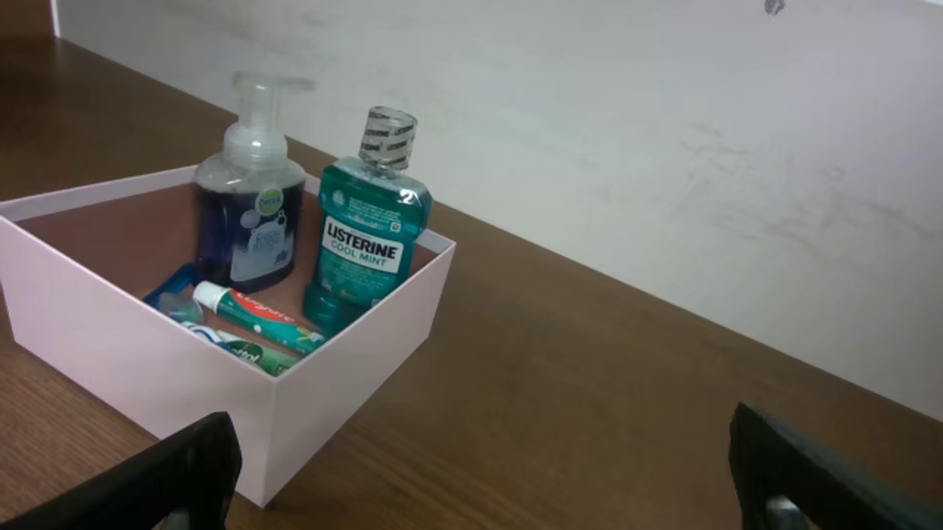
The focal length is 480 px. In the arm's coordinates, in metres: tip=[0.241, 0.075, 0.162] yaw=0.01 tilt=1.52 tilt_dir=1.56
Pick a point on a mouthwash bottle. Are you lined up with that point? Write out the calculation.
Mouthwash bottle: pixel (374, 199)
Going straight down, the gripper lands: below the image
Error right in the image ≈ -0.050 m
Error up in the image ≈ 0.226 m
Image right, in the arm's axes = (cos(yaw), sin(yaw)) = (cos(0.01), sin(0.01)) = (1.000, 0.010)
Image up, in the arm's axes = (-sin(yaw), cos(yaw)) = (-0.010, 1.000)
Move = error right × image right + error up × image up = -0.050 × (1.000, 0.010) + 0.226 × (-0.010, 1.000) = (-0.052, 0.226) m
New position = tip + move = (0.241, 0.075) + (-0.052, 0.226) = (0.189, 0.301) m
Distance to move = √((-0.052)² + 0.226²) = 0.232 m
Lined up (within 0.02 m)? 0.232 ≥ 0.02, so no
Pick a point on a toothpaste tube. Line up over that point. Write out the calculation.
Toothpaste tube: pixel (227, 302)
Going straight down, the gripper lands: below the image
Error right in the image ≈ -0.136 m
Error up in the image ≈ 0.222 m
Image right, in the arm's axes = (cos(yaw), sin(yaw)) = (cos(0.01), sin(0.01)) = (1.000, 0.010)
Image up, in the arm's axes = (-sin(yaw), cos(yaw)) = (-0.010, 1.000)
Move = error right × image right + error up × image up = -0.136 × (1.000, 0.010) + 0.222 × (-0.010, 1.000) = (-0.138, 0.221) m
New position = tip + move = (0.241, 0.075) + (-0.138, 0.221) = (0.103, 0.296) m
Distance to move = √((-0.138)² + 0.221²) = 0.261 m
Lined up before moving (within 0.02 m)? 0.261 ≥ 0.02, so no
